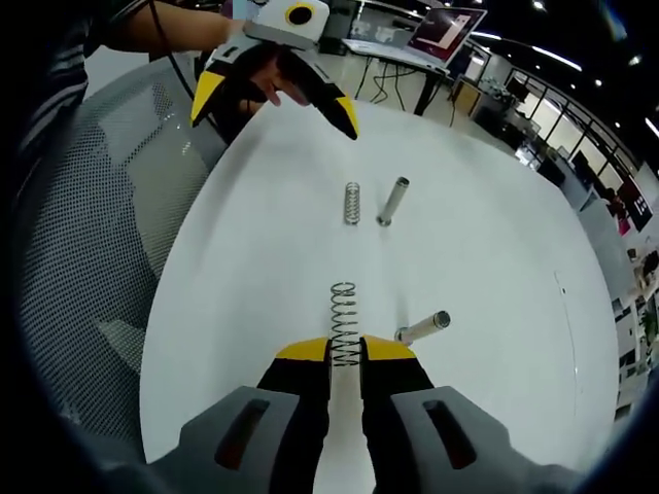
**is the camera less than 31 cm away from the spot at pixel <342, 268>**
yes

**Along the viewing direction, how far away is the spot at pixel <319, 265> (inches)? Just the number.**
7.5

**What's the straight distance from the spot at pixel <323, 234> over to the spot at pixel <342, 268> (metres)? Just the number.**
0.040

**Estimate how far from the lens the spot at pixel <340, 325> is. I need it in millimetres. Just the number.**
160

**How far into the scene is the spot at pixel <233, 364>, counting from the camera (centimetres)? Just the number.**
12.8

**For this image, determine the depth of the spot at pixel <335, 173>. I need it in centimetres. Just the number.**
26.7

